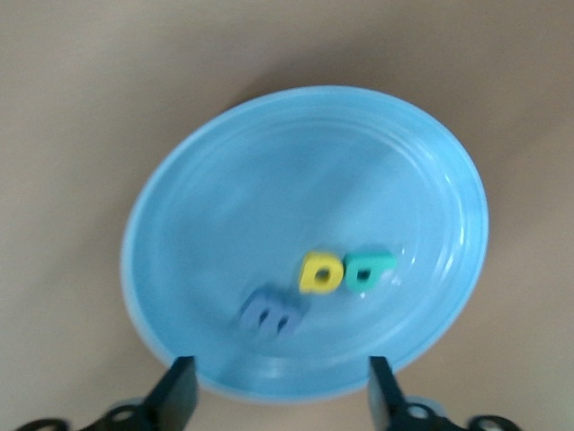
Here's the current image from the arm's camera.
[request] What left-right shift would put the TCP in line with the blue plate located at (339,170)? Roughly is fine. Tell me briefly.
[reply] 3 cm right, roughly.
[request] After a 10 cm push forward along its pointing axis, is the end effector still shy of the blue plate located at (339,170)?
[reply] no
